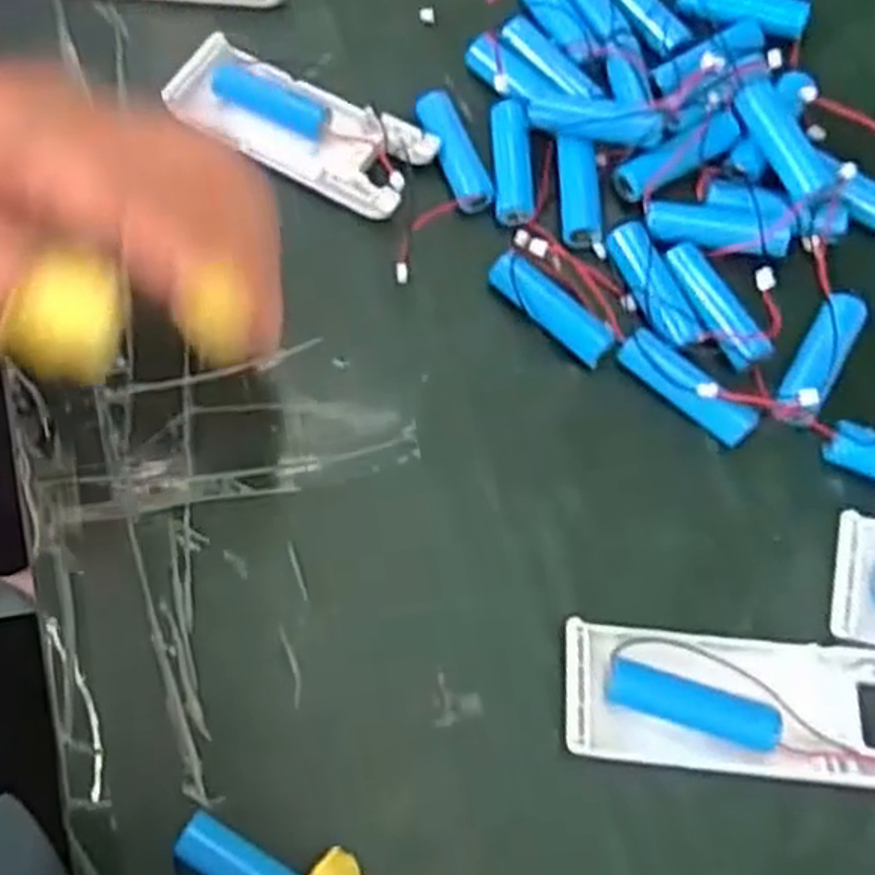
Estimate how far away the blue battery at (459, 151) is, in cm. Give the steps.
Edge pixels: (425, 93), (483, 211)
Actual size ≈ 5.0 cm
Size in pixels = √((483 - 425)² + (211 - 93)²) = 131 px
Focal length ≈ 990 px
Depth = focal length · actual size / size in pixels = 990 · 5.0 / 131 = 37.8 cm
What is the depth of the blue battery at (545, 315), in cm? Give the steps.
Edge pixels: (495, 261), (608, 355)
Actual size ≈ 5.3 cm
Size in pixels = √((608 - 495)² + (355 - 261)²) = 147 px
Depth = focal length · actual size / size in pixels = 990 · 5.3 / 147 = 35.7 cm
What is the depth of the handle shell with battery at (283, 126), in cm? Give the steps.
Edge pixels: (170, 79), (404, 196)
Actual size ≈ 10.2 cm
Size in pixels = √((404 - 170)² + (196 - 79)²) = 262 px
Depth = focal length · actual size / size in pixels = 990 · 10.2 / 262 = 38.5 cm
